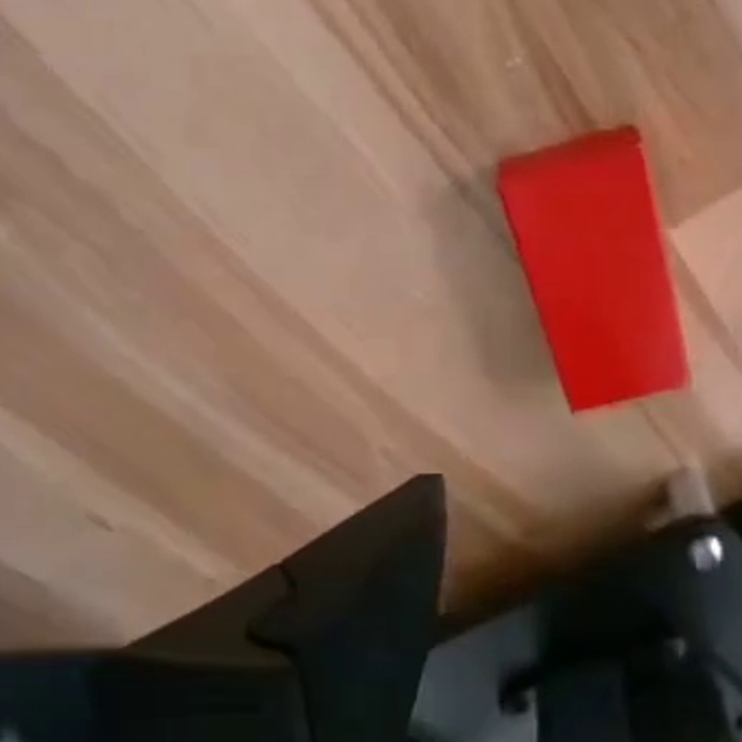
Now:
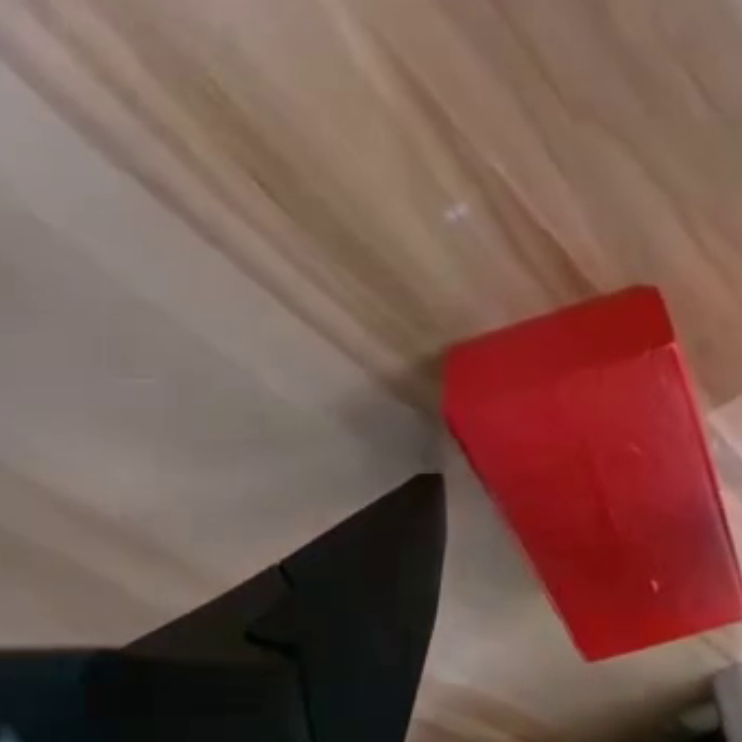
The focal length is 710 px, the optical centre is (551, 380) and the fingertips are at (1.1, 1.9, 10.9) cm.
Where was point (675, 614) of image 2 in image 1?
[636, 376]
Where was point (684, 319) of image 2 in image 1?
[652, 154]
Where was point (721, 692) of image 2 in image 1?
[674, 497]
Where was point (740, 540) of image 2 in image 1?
[687, 336]
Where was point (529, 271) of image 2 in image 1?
[555, 107]
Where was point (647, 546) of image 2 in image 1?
[621, 322]
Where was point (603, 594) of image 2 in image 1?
[588, 353]
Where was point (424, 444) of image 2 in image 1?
[477, 236]
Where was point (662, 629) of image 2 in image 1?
[629, 387]
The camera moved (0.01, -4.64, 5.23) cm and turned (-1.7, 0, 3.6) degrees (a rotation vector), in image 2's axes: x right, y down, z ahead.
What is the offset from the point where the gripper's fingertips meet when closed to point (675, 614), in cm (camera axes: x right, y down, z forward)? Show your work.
Same point in image 1: (636, 376)
Lens distortion: small
With the camera's turn undone = (636, 376) rotated by (1.7, 0, -3.6) degrees = (635, 350)
Shift in y = 350 - 614 = -264 px
Pixels from centre = 350 - 380 = -30 px
Depth = (focal length * move down - pixels from centre * move ahead) / shift = (710 * (-4.64) - (-30) * 5.23) / (-264) = (-3294.4 - (-156.9)) / (-264) = -3137.5 / (-264) = 11.9 cm
Right of the camera = (x - centre x) * depth / focal length = (675 - 551) * 11.9 / 710 = 2.1 cm
Down from the camera = (y - centre y) * depth / focal length = (614 - 380) * 11.9 / 710 = 3.9 cm
From the fingertips = (right, down, depth) - fingertips = (2.1, 3.9, 11.9) - (1.1, 1.9, 10.9) = (1.0, 2.0, 1.0) cm
Would the fingertips close on that exact spot? no
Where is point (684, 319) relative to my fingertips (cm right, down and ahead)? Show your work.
Same point in image 1: (652, 154)
Lens distortion: small
With the camera's turn undone = (652, 154) rotated by (1.7, 0, -3.6) degrees = (638, 125)
Shift in y = 125 - 319 = -194 px
Pixels from centre = 125 - 380 = -255 px
Depth = (focal length * move down - pixels from centre * move ahead) / shift = (710 * (-4.64) - (-255) * 5.23) / (-194) = (-3294.4 - (-1333.65)) / (-194) = -1960.75 / (-194) = 10.1 cm
Right of the camera = (x - centre x) * depth / focal length = (684 - 551) * 10.1 / 710 = 1.9 cm
Down from the camera = (y - centre y) * depth / focal length = (319 - 380) * 10.1 / 710 = -0.9 cm
From the fingertips = (right, down, depth) - fingertips = (1.9, -0.9, 10.1) - (1.1, 1.9, 10.9) = (0.8, -2.8, -0.8) cm
Would the fingertips close on that exact spot? no
